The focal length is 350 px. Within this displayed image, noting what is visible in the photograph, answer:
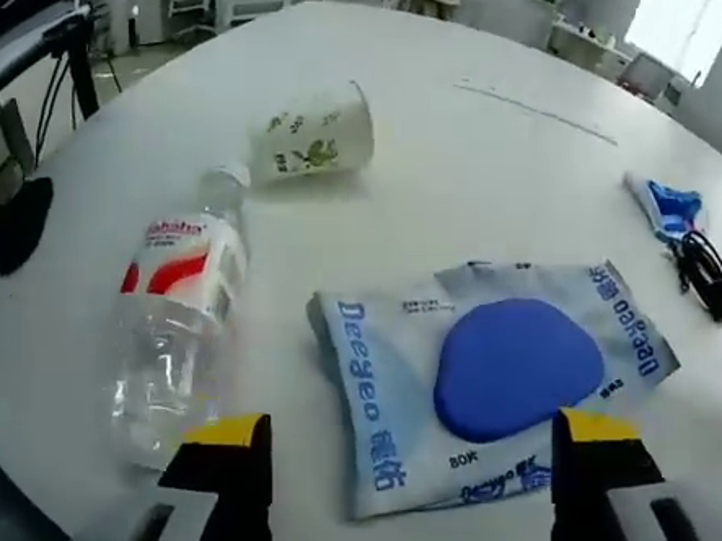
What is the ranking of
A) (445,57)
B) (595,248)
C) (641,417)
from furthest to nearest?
1. (445,57)
2. (595,248)
3. (641,417)

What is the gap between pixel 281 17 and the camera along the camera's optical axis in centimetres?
63.0

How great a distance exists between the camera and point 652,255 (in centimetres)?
24.8

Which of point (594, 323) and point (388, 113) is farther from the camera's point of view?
point (388, 113)

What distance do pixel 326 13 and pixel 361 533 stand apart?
0.934 meters

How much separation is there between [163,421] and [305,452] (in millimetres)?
64

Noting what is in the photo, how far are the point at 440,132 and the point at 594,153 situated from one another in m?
0.227

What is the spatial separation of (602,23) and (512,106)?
17.004ft

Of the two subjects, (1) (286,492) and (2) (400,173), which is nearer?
(1) (286,492)

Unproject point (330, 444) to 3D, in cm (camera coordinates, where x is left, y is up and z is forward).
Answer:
(1.6, -7.9, 14.3)

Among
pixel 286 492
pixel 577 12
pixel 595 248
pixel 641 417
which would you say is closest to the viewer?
pixel 286 492

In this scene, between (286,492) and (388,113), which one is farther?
(388,113)

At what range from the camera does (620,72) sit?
2.004 meters

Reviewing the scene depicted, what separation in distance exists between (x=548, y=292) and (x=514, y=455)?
0.349 feet

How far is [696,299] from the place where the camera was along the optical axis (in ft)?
0.718

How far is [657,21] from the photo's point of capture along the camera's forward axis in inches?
75.74

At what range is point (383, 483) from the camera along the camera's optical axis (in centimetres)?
12.3

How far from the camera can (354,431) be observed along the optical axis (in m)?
0.132

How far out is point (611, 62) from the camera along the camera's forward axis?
2.084 metres

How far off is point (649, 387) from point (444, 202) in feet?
0.658

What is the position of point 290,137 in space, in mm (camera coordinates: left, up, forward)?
(47, 84, 208)

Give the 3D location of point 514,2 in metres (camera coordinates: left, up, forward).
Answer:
(-0.653, 1.254, 1.117)

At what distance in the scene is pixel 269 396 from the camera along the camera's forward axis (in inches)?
6.08
